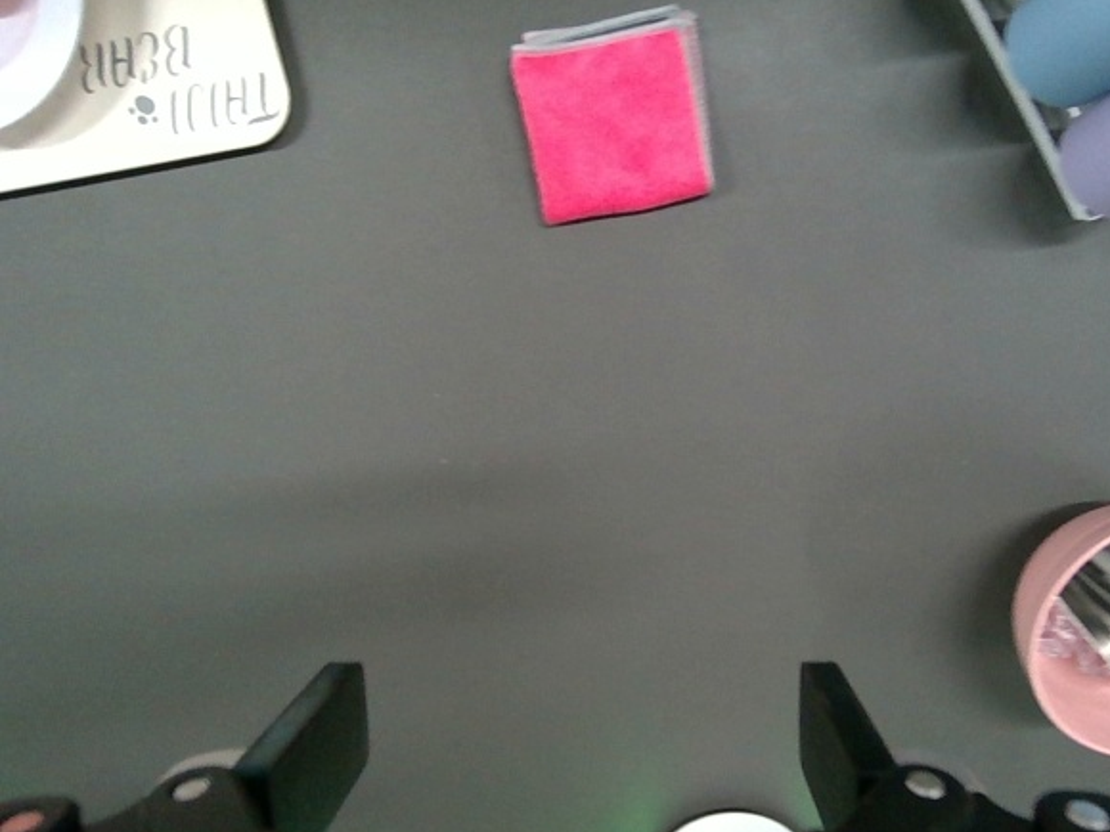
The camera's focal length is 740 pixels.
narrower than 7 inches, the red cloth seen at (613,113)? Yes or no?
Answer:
Yes.
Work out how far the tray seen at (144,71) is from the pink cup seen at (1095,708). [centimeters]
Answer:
They're about 83.9 centimeters apart.
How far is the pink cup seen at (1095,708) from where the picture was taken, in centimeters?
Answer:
Estimated at 56.4 centimeters.
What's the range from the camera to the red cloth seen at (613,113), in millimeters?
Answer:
504 millimeters from the camera.
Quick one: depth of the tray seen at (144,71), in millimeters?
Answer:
Roughly 511 millimeters from the viewpoint.
